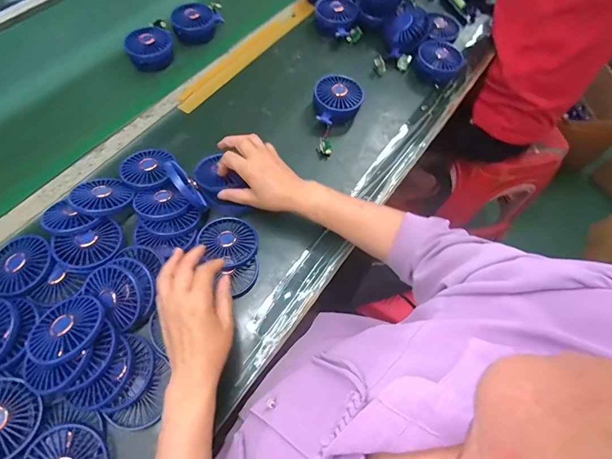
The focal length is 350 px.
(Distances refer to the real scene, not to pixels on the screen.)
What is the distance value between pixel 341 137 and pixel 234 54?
27.3 cm

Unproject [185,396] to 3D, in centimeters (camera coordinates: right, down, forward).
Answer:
(-12.0, 16.6, 33.9)

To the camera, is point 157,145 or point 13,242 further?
point 157,145

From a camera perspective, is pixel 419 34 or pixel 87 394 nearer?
pixel 87 394

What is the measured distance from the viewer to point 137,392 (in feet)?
1.319

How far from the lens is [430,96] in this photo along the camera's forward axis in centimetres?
69.7

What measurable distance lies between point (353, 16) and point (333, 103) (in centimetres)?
26.0

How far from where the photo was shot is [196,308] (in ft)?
1.182

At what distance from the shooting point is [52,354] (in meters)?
0.373

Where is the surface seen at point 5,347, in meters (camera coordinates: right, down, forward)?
(-0.356, 0.140, 0.388)

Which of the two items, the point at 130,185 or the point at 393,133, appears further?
the point at 393,133

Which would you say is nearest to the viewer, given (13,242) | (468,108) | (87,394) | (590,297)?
(590,297)

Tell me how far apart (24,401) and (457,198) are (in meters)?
1.100

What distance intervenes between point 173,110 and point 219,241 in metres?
0.279

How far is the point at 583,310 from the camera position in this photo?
0.750 feet

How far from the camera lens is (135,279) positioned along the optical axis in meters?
0.433

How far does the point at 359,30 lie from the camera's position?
73.6 centimetres

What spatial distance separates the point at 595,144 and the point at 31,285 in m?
1.811

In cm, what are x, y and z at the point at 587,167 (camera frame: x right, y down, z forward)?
(109.2, -24.2, 144.3)

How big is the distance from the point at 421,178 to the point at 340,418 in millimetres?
959

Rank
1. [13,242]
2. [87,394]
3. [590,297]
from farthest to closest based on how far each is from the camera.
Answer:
[13,242] → [87,394] → [590,297]

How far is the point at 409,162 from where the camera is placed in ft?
2.034

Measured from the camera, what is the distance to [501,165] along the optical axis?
97.4 cm
